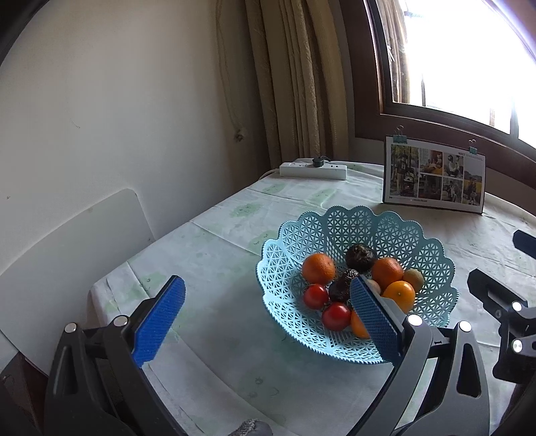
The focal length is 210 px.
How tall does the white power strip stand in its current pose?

Its top is 2.7 cm up.

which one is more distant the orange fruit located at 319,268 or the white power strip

The white power strip is deeper.

